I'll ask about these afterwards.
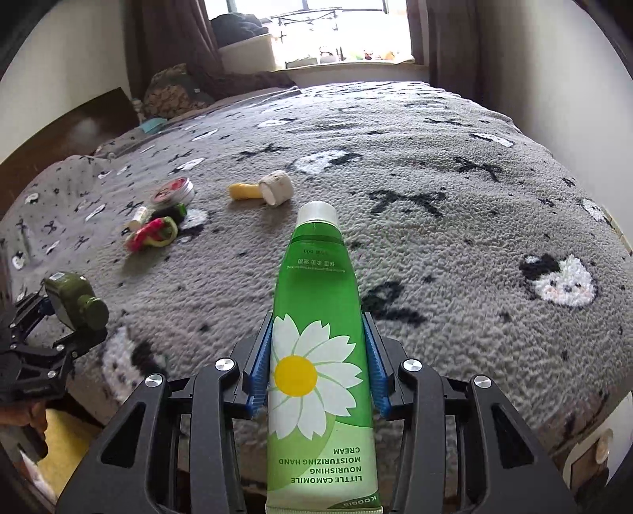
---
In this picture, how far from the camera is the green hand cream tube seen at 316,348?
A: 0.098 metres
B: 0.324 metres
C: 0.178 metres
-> A: 0.098 metres
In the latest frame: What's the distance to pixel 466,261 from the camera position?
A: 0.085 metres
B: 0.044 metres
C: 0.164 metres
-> C: 0.164 metres
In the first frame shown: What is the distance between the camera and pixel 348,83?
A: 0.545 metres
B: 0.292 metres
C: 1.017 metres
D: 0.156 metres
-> C: 1.017 metres
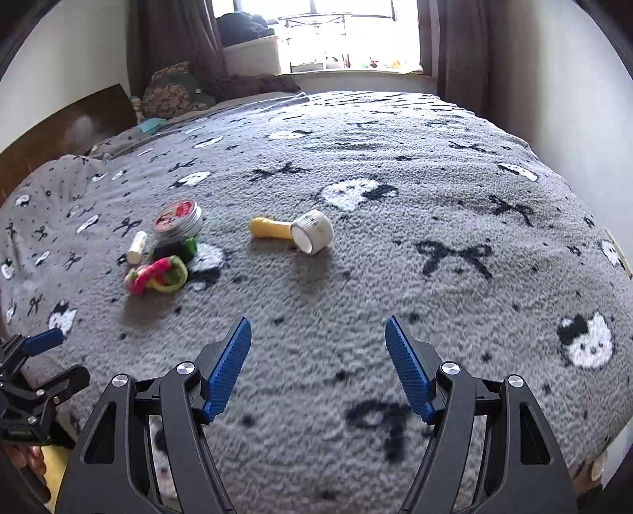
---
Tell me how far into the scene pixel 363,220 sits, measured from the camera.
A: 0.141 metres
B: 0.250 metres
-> B: 0.250 metres
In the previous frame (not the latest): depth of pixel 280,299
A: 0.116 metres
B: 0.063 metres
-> A: 0.116 metres
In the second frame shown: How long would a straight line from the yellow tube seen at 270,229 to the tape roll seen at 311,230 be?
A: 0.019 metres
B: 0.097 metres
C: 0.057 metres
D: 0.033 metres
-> C: 0.057 metres
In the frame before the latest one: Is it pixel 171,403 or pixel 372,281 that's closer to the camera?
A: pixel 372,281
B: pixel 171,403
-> B: pixel 171,403
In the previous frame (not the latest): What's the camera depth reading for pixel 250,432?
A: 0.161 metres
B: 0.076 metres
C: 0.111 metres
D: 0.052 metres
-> C: 0.111 metres
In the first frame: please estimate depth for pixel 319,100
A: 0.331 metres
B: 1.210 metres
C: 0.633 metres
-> C: 0.633 metres
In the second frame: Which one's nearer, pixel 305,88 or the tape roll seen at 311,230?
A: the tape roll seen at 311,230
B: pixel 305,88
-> A: the tape roll seen at 311,230
